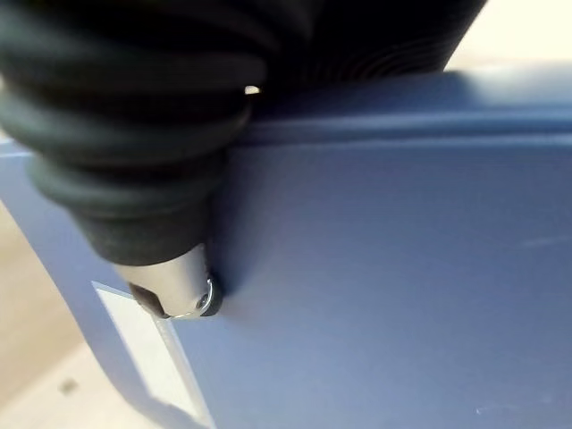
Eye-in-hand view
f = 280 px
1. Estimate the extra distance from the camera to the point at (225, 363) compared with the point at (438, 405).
About 3.2 centimeters.
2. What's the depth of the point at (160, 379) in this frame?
About 16.1 centimeters.
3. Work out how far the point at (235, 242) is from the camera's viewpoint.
About 8.9 centimeters.
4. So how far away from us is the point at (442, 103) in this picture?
About 5.4 centimeters.
